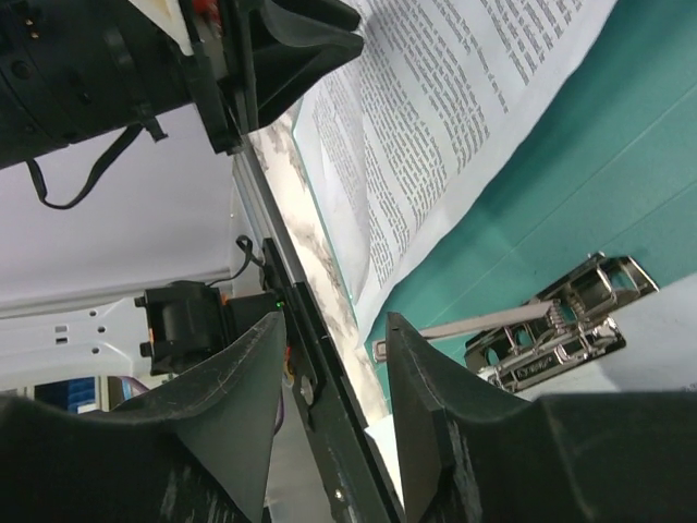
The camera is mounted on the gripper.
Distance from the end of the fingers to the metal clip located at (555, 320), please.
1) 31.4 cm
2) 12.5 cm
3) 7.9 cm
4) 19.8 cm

3

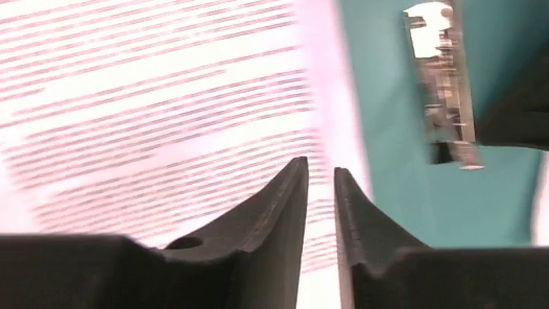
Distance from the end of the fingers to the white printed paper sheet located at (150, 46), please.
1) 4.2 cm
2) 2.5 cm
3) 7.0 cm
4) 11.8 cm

4

